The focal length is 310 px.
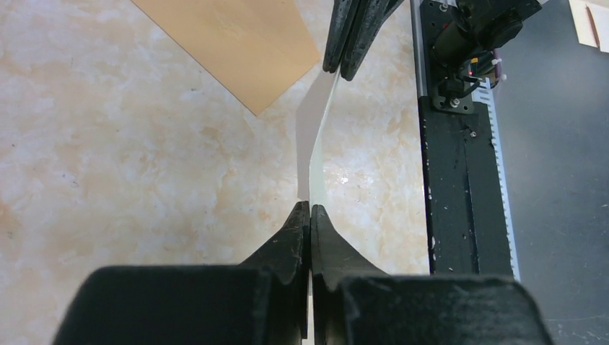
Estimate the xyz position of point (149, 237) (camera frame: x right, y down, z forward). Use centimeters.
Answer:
(-15.6, 6.5, 31.5)

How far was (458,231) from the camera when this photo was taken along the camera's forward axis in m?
0.40

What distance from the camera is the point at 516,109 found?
489 millimetres

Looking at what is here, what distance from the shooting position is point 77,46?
0.35 meters

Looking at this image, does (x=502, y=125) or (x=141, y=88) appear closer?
(x=141, y=88)

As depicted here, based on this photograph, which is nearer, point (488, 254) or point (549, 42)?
point (488, 254)

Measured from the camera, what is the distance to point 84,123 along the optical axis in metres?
0.33

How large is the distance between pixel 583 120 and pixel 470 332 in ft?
2.24

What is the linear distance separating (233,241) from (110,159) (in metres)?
0.15

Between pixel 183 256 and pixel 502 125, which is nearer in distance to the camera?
pixel 183 256

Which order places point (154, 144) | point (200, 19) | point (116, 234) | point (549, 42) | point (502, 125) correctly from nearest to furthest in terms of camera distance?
point (116, 234)
point (154, 144)
point (200, 19)
point (502, 125)
point (549, 42)

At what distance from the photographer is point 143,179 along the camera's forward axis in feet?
1.08

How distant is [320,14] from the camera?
0.45 metres

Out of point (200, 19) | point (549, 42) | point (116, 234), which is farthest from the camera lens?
point (549, 42)

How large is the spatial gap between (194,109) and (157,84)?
0.05m

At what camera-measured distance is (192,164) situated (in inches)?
13.57

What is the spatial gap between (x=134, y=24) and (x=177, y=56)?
0.209 ft

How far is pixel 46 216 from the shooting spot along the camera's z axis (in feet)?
0.98

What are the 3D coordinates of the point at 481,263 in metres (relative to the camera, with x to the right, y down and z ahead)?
(0.227, 0.117, 0.393)

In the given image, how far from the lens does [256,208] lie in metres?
0.35

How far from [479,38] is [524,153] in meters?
0.20

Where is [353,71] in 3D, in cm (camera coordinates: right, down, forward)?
(1.7, -3.5, 10.6)

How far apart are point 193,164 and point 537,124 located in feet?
1.72
